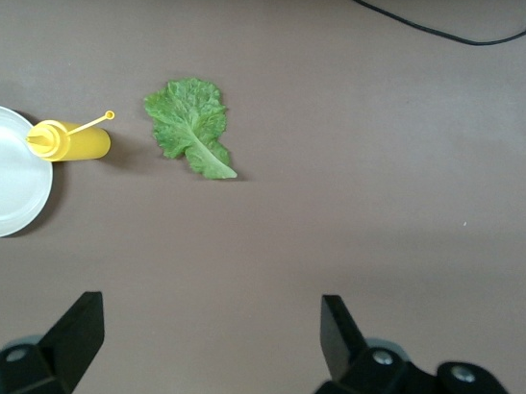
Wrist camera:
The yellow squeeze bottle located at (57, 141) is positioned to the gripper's left.
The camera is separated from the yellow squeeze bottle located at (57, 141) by 0.41 meters.
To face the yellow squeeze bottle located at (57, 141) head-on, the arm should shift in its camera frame up.
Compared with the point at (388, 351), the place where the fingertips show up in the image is higher.
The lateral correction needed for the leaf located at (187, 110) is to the left.
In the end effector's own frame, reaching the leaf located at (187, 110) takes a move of 0.06 meters to the left, 0.10 meters up and 0.39 meters forward.
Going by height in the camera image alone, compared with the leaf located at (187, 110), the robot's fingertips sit lower.
